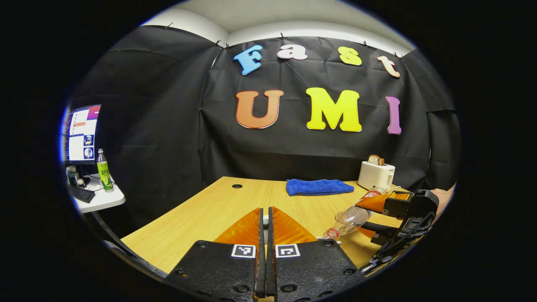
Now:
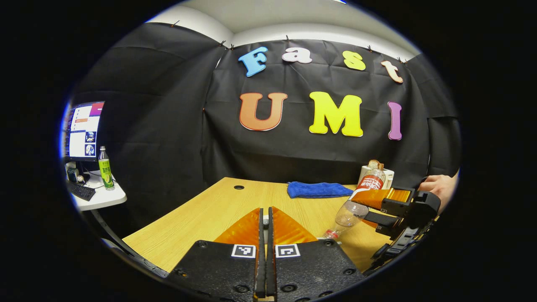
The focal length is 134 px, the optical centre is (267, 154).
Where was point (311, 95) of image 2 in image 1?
[308, 91]
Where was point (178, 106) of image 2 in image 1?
[174, 106]
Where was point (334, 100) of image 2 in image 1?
[331, 95]
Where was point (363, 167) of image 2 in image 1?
[363, 163]
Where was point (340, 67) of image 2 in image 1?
[336, 63]
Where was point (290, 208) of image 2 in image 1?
[289, 206]
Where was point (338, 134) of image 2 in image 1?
[336, 130]
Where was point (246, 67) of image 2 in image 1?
[242, 66]
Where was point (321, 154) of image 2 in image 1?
[319, 150]
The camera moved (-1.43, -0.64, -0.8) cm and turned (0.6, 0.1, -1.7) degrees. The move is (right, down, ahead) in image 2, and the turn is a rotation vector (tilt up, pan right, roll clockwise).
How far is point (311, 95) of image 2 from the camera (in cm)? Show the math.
Match in image 1: (308, 91)
Lens distortion: too large to triangulate
Depth ≈ 74.5 cm
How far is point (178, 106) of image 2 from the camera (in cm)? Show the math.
Match in image 1: (174, 106)
Lens distortion: too large to triangulate
Depth ≈ 66.3 cm
